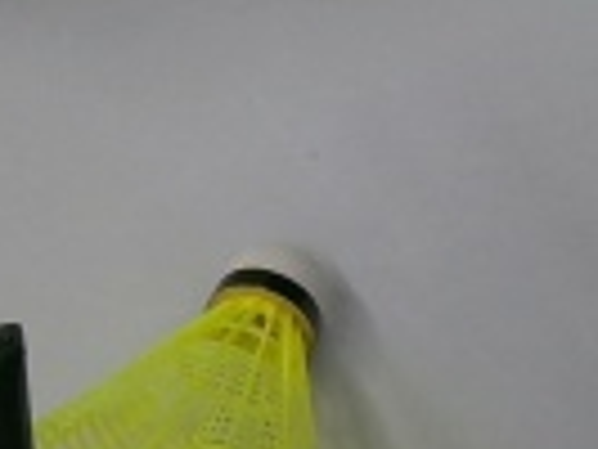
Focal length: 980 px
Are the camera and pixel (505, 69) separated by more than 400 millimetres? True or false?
false
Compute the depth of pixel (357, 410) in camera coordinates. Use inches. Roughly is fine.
9 inches
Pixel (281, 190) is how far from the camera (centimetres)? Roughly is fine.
27 centimetres
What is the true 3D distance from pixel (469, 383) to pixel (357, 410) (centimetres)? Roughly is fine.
3 centimetres
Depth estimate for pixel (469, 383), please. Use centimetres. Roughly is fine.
23 centimetres
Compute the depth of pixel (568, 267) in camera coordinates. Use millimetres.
242 millimetres
